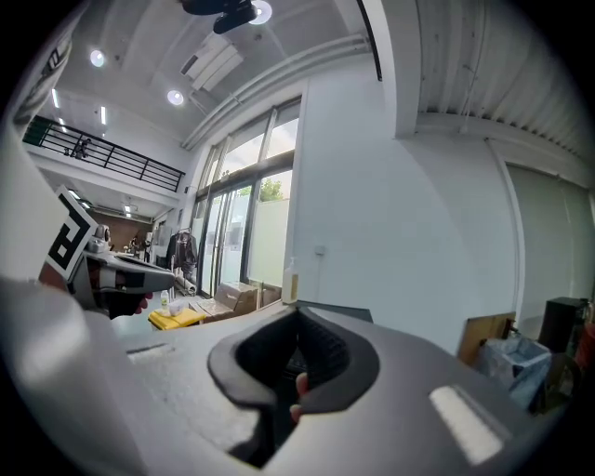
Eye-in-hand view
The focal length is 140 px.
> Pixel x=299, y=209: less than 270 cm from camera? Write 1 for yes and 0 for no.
1
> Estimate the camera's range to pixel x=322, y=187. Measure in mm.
1348
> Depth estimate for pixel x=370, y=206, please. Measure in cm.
109.8
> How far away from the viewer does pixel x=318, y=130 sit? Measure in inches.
58.9
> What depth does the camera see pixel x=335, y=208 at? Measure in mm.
1249
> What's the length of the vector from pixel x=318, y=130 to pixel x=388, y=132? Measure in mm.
822
